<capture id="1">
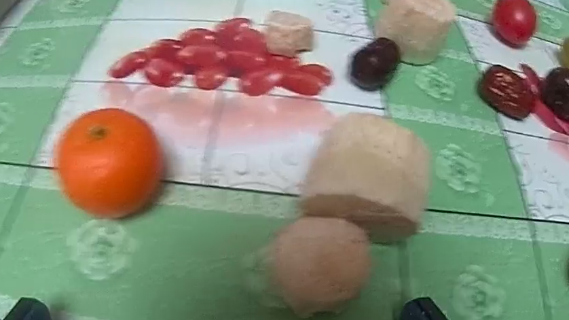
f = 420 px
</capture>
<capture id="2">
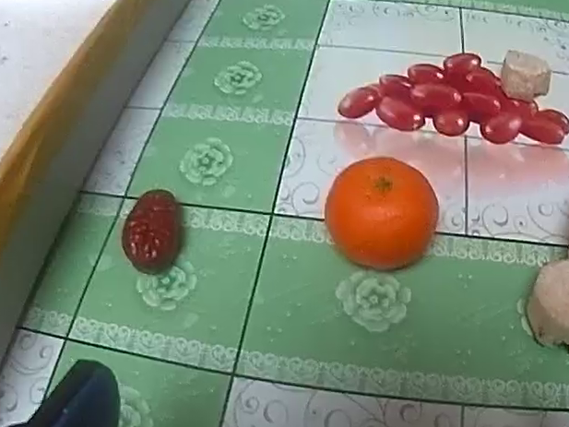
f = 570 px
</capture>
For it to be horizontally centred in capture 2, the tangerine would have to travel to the left.
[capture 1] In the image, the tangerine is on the left.
